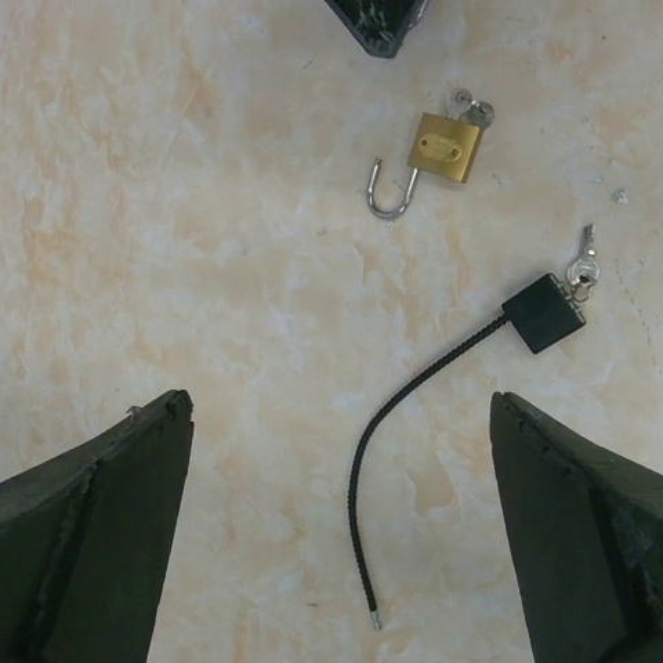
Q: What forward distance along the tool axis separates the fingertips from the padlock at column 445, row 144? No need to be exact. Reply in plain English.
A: About 215 millimetres along the axis.
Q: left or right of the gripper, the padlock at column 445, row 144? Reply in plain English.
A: The answer is right.
